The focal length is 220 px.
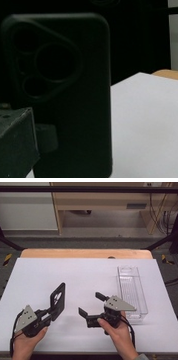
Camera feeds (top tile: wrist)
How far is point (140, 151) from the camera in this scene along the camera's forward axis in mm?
330

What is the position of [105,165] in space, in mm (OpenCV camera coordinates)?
(16, 72, 202)

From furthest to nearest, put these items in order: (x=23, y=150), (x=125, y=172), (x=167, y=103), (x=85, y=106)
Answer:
1. (x=167, y=103)
2. (x=125, y=172)
3. (x=85, y=106)
4. (x=23, y=150)

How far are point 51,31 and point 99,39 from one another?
34mm

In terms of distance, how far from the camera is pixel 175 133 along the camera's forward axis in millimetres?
344

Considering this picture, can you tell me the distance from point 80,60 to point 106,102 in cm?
4.1

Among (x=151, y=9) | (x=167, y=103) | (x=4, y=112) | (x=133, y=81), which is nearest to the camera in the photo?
(x=4, y=112)

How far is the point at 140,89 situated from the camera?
0.542 metres

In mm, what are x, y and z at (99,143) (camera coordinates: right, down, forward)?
(10, 48, 194)

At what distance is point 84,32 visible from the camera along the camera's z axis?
0.530 ft

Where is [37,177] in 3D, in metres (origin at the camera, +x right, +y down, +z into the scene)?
(-0.047, 0.082, 0.207)

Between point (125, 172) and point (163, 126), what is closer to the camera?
point (125, 172)

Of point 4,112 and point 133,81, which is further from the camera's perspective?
point 133,81

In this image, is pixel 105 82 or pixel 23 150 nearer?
pixel 23 150

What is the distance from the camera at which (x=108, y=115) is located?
186mm

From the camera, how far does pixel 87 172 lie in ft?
0.673

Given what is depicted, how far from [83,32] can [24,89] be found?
62 mm

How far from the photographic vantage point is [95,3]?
147.3 cm

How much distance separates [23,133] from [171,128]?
0.326 m

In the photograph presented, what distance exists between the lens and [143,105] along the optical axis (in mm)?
462

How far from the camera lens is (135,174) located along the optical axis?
28.8 centimetres

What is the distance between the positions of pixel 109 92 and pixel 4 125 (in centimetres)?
11.1

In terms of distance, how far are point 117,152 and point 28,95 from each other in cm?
21.2
